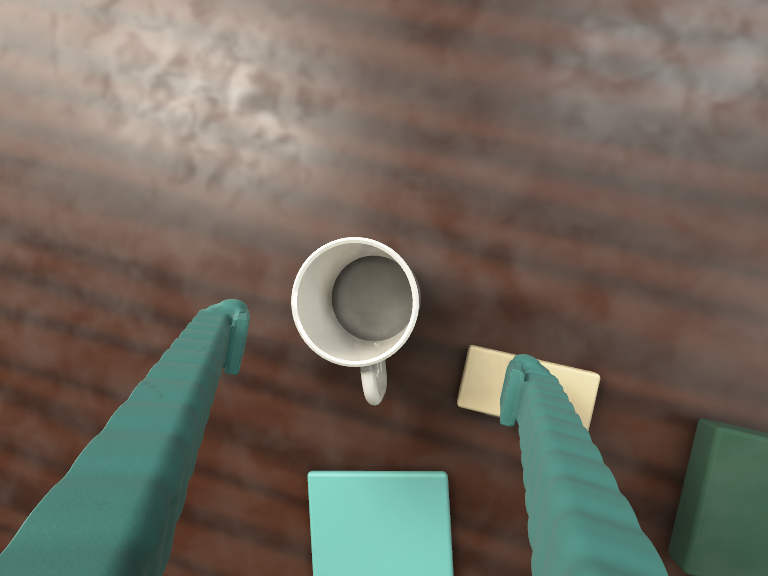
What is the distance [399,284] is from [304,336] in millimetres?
112

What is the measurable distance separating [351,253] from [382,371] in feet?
0.338

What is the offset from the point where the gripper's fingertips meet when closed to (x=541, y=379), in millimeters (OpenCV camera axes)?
(109, 7, -41)

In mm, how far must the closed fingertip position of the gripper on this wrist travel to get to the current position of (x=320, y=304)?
70

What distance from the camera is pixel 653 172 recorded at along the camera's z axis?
0.335 metres

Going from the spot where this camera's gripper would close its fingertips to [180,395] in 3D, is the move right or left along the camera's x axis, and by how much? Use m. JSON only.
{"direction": "left", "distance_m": 0.060}

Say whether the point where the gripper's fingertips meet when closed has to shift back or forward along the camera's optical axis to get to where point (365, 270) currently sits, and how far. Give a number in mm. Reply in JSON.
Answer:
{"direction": "forward", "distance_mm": 63}

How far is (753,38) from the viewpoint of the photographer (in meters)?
0.325

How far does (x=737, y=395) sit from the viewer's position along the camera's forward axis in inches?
12.89

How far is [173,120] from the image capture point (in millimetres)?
392

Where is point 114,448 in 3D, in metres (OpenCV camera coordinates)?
(-0.062, 0.037, 0.091)

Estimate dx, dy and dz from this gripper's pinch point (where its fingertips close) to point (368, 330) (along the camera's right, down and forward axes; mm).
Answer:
(-8, -14, 63)

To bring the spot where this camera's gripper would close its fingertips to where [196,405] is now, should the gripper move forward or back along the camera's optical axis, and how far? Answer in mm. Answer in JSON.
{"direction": "back", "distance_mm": 171}

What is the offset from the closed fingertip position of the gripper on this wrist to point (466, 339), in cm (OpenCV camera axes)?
(8.0, -0.6, 5.7)

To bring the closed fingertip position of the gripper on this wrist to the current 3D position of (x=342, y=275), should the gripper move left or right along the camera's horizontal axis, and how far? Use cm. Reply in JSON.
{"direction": "left", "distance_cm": 3.2}

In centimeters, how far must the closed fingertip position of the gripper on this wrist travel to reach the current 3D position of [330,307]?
8.2

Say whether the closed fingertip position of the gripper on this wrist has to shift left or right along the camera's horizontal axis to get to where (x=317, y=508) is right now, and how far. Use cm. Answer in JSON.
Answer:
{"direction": "left", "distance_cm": 5.5}

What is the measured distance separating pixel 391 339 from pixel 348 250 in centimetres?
8.7

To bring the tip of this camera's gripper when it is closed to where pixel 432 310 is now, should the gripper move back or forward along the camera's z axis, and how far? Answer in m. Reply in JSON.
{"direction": "forward", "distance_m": 0.061}

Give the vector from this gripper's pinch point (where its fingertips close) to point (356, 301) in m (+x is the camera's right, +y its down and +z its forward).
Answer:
(-0.019, -0.040, 0.064)
